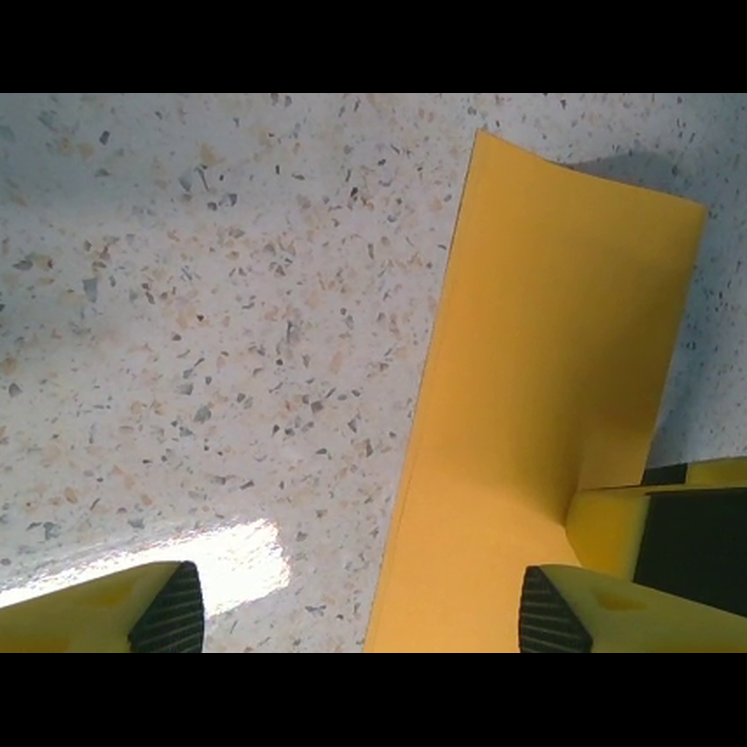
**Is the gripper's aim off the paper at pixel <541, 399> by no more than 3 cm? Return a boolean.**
False

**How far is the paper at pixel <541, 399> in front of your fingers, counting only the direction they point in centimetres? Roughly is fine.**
11 cm

